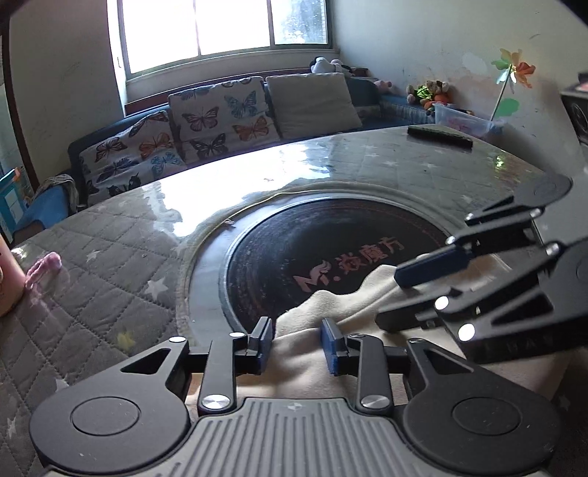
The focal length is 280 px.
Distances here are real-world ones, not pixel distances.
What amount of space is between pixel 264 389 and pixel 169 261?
182mm

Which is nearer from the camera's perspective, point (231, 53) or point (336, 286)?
point (336, 286)

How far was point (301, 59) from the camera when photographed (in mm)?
2191

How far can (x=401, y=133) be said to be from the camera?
1.861 feet

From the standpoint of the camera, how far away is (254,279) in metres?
0.24

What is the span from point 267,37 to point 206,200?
270.0 cm

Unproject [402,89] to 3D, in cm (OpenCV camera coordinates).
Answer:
(88.5, -140.4, 183.7)

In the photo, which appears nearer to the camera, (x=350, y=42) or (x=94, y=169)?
(x=94, y=169)

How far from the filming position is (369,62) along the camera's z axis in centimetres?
201.1

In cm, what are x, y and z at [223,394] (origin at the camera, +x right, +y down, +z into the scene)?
(-1.9, 3.6, 6.4)

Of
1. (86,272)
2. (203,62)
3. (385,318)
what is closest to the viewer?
(385,318)

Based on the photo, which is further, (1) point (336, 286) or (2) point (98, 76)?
(2) point (98, 76)

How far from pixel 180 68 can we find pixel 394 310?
2.56 metres

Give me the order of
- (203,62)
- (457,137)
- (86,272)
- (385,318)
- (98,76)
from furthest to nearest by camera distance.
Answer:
(203,62)
(98,76)
(457,137)
(86,272)
(385,318)

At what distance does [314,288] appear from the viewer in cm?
22.4

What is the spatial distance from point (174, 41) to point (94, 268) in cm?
260.5

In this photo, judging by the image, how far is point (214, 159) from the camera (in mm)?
1499

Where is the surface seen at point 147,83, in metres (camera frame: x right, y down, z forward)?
(-1.267, -1.483, 1.708)

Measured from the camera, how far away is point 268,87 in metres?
1.55

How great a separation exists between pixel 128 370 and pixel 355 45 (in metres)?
2.96

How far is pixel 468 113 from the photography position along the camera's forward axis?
1.31m

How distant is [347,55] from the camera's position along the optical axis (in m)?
2.20

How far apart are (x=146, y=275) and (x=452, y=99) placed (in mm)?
2100
